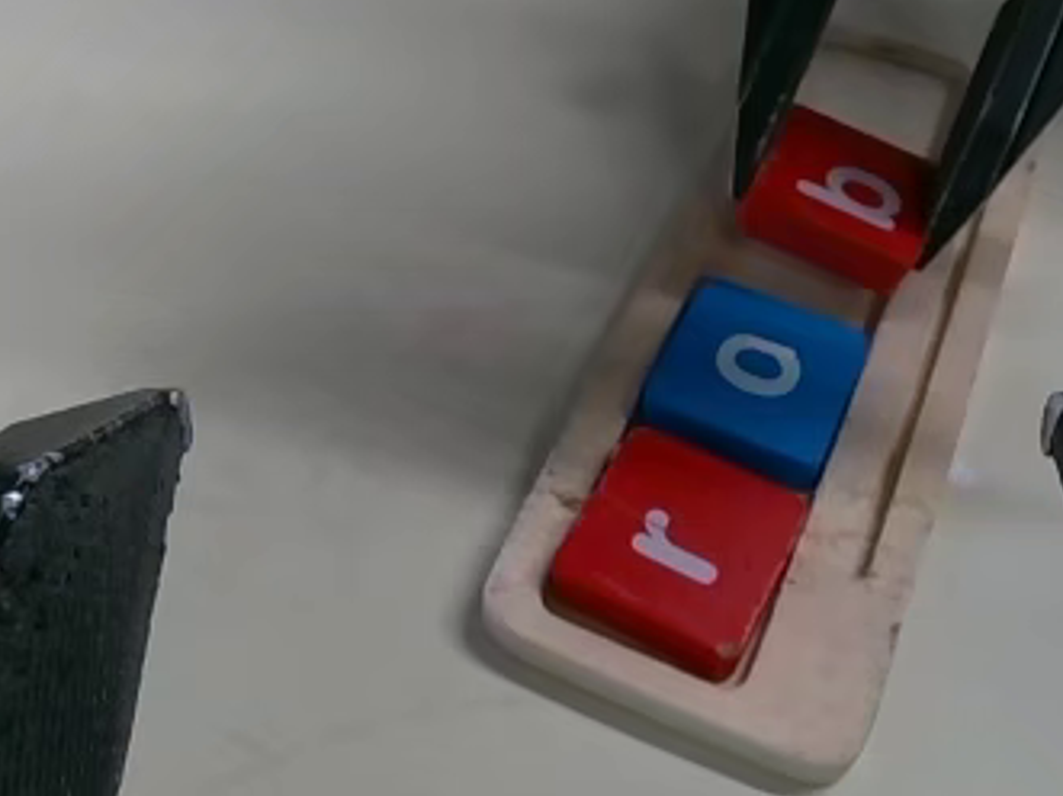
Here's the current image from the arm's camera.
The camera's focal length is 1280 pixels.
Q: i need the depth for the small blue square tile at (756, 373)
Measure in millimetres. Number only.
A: 218
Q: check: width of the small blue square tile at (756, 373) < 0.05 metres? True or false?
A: true
